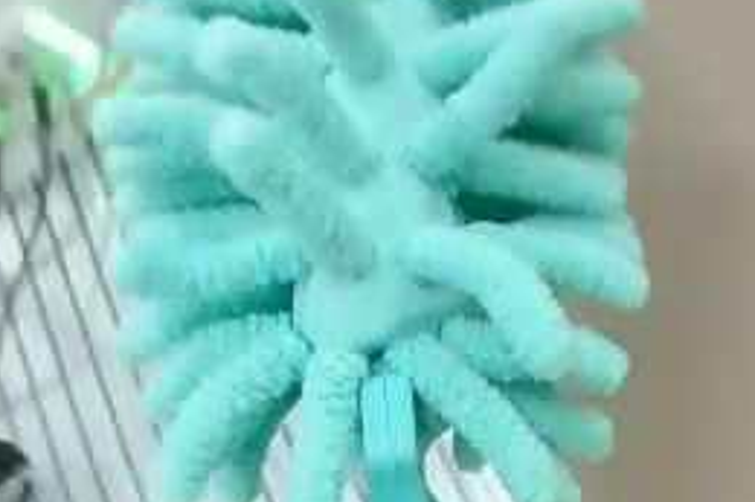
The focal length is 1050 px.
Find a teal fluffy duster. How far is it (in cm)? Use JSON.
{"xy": [367, 132], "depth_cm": 11.9}
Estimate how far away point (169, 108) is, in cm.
12.5
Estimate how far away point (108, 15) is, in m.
0.833
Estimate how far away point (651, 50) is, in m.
0.515
